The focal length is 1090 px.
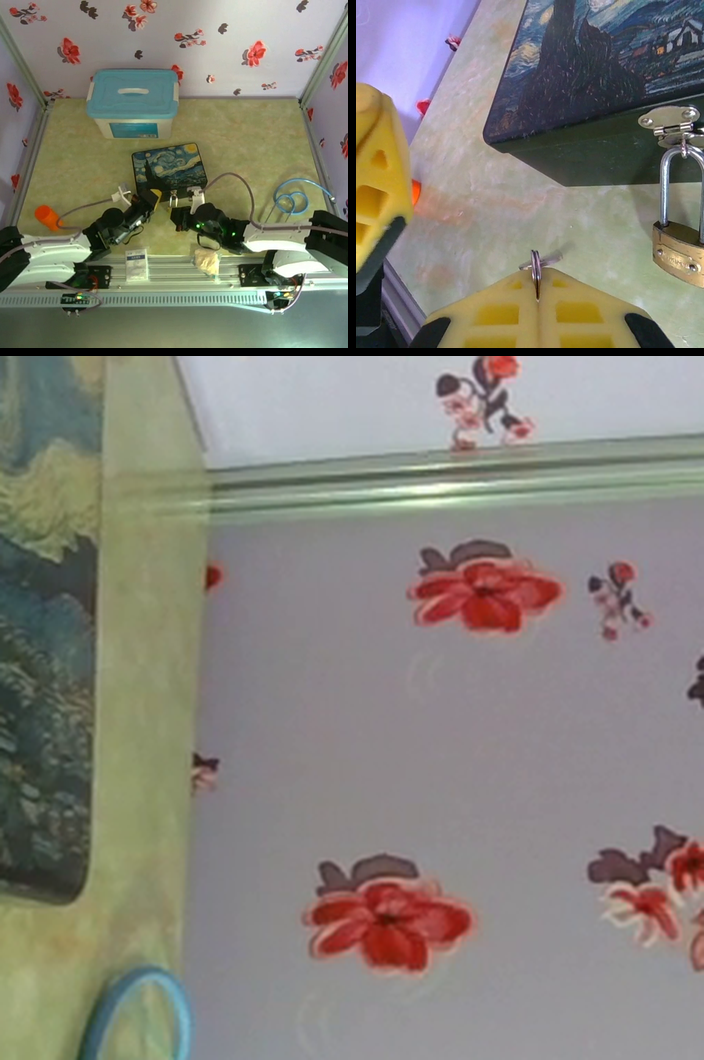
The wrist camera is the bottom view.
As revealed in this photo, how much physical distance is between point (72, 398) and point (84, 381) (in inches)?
0.53

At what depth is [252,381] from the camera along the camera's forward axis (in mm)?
825

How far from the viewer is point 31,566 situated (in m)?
0.240

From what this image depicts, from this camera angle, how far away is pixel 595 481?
0.895 meters

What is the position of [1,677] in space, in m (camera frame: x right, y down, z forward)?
(-0.072, -0.006, 0.219)

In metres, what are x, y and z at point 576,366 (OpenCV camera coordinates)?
(0.164, -0.251, 0.818)

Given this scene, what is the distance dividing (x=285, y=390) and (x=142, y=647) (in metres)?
0.289

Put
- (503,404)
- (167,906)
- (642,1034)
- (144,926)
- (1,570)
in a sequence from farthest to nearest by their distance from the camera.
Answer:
(503,404)
(642,1034)
(167,906)
(144,926)
(1,570)

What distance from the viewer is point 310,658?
87.5cm

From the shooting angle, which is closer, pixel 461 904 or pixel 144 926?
pixel 144 926

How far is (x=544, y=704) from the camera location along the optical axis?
0.839 m

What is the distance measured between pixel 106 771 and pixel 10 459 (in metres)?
0.350

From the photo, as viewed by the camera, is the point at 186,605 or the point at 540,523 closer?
the point at 186,605

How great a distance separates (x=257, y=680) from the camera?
870 mm

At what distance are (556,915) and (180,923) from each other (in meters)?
0.265

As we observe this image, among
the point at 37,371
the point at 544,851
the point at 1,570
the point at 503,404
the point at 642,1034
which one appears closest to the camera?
the point at 1,570

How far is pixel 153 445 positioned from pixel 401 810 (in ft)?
1.037

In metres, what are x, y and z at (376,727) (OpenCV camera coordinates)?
(0.018, 0.016, 0.843)

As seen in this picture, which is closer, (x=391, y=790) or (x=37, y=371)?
(x=37, y=371)

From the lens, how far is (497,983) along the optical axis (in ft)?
2.478

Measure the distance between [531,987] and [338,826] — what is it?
0.593 ft

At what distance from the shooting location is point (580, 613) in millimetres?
868

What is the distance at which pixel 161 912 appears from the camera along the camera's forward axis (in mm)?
661
